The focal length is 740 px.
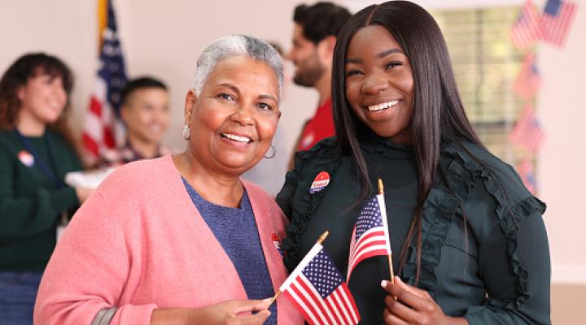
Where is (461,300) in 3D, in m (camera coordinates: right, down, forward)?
(0.38, 0.31, 1.66)

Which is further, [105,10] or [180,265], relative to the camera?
[105,10]

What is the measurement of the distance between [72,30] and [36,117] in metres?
1.29

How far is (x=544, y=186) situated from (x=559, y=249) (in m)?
0.47

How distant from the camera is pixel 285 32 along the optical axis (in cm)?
538

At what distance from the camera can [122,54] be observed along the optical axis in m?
4.91

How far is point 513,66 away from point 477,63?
28 cm

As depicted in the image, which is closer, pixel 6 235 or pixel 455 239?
pixel 455 239

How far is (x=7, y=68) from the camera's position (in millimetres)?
3584

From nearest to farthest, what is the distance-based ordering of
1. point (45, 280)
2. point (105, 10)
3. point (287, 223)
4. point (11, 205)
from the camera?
point (45, 280)
point (287, 223)
point (11, 205)
point (105, 10)

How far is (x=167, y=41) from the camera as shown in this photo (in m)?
5.57

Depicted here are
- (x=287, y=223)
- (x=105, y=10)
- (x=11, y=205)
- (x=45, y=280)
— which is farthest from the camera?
(x=105, y=10)

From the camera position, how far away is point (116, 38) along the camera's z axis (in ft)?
15.9

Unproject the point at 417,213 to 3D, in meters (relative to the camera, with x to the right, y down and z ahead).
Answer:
(0.28, 0.12, 1.68)

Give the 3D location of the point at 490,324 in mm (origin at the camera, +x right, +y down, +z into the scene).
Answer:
(423, 348, 1586)

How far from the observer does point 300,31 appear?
3.47m

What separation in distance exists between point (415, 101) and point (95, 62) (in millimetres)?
3576

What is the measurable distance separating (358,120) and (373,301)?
1.51ft

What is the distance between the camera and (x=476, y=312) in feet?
5.30

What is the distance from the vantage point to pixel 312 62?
134 inches

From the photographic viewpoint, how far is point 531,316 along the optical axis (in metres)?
1.60

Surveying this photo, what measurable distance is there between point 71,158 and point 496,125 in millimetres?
3657
